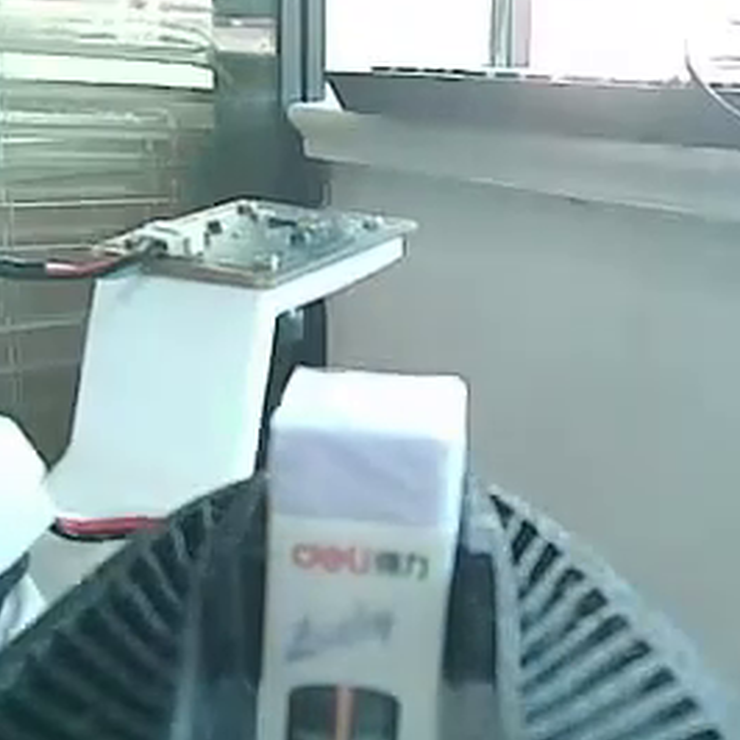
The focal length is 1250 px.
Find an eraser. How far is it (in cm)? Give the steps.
Pixel: (363, 666)
Opposite edges: (263, 653), (444, 662)
Span in the image = √((444 − 263)² + (662 − 653)²) = 181 px
Physical span ≈ 1.7 cm
Distance from the camera = focal length × physical span ÷ span in the image = 1250 × 1.7 ÷ 181 = 11.7 cm
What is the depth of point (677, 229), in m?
0.595
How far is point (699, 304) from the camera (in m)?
0.592
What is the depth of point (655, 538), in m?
0.625
